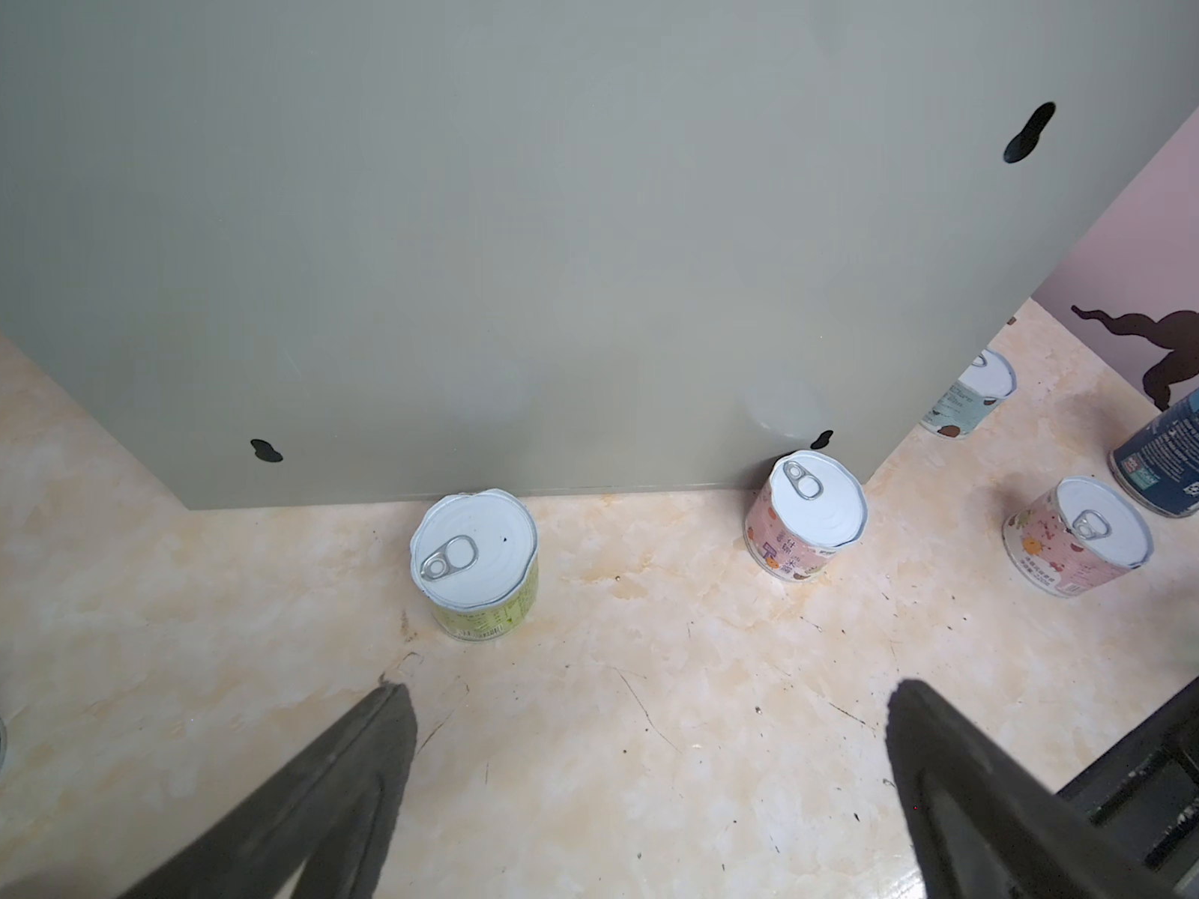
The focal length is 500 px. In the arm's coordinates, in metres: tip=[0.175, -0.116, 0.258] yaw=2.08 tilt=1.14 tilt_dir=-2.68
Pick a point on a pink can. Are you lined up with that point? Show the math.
Pink can: pixel (814, 518)
Spot straight below the gripper: (588, 813)
Error right in the picture ≈ 0.148 m
Error up in the picture ≈ 0.156 m
Picture right, in the arm's axes = (cos(yaw), sin(yaw)) = (cos(2.08), sin(2.08)) = (-0.487, 0.873)
Picture up, in the arm's axes = (-sin(yaw), cos(yaw)) = (-0.873, -0.487)
Move = error right · picture right + error up · picture up = 0.148 · (-0.487, 0.873) + 0.156 · (-0.873, -0.487) = (-0.208, 0.053) m
Target = tip + move = (0.175, -0.116) + (-0.208, 0.053) = (-0.033, -0.063) m
Distance to move = √((-0.208)² + 0.053²) = 0.215 m
Lined up (within 0.02 m)? 0.215 ≥ 0.02, so no
